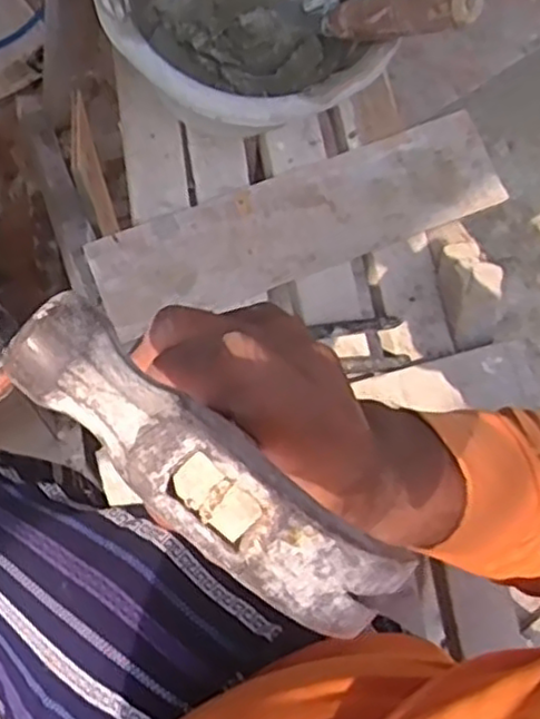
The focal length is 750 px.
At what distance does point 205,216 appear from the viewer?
69.7 cm

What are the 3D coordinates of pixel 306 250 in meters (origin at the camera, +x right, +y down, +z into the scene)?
(0.032, -0.104, 0.713)

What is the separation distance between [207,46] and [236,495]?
60.0 cm

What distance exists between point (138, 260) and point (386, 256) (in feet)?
0.777

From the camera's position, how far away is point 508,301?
2.475 metres

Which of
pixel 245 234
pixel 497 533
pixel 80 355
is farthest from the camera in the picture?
pixel 245 234

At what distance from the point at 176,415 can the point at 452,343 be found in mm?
587

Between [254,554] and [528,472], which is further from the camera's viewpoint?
[528,472]

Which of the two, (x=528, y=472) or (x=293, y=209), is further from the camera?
(x=293, y=209)

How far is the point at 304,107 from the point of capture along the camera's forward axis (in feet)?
1.885

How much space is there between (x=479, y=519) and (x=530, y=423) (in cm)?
6.9

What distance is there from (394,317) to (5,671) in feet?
1.478

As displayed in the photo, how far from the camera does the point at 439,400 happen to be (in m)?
0.674

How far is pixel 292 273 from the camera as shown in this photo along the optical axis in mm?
706

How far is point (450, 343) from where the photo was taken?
2.372 feet

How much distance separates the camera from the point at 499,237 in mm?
2460

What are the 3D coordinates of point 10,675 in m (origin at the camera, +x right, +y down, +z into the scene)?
(-0.203, 0.246, 0.575)

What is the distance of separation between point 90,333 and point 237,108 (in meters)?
0.439

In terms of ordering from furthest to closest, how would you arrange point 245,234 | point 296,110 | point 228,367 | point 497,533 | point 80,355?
point 245,234 → point 296,110 → point 497,533 → point 228,367 → point 80,355

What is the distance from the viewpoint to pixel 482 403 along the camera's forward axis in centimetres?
69.1

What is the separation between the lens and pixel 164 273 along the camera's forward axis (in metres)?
0.673

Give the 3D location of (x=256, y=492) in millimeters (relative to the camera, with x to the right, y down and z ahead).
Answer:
(-4, 29, 170)

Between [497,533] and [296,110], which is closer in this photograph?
[497,533]
